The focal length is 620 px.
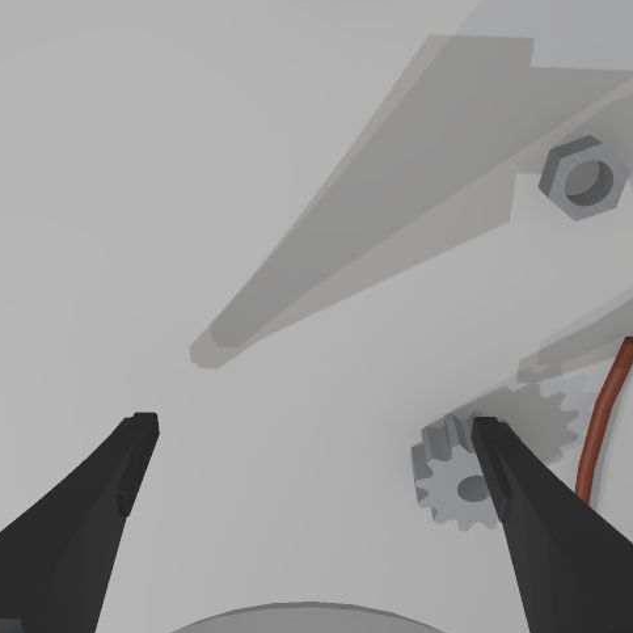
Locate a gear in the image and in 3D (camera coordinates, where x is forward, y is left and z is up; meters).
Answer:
(447, 473), at (0.175, -0.037, -0.044)

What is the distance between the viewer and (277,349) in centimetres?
17.3

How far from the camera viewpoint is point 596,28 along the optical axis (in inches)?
5.18

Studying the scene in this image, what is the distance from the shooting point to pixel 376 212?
0.503 ft

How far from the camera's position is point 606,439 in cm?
18.5

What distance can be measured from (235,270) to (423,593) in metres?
0.14

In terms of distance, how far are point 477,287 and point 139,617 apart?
176 mm

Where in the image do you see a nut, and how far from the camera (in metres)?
[598,191], 0.145 metres

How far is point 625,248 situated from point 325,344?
0.08 m

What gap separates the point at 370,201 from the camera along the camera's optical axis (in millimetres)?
152

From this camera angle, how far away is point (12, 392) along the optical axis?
0.18 m

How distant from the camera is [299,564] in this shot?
0.706 ft

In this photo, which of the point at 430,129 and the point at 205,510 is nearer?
the point at 430,129

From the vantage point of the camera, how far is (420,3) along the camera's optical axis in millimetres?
130

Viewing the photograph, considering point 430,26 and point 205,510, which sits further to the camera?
point 205,510

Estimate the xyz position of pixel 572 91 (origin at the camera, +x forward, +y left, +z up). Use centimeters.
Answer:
(13.8, -5.8, 5.1)

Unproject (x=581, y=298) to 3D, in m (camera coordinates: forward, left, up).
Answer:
(0.163, -0.070, 0.005)

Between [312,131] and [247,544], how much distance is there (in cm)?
14.0
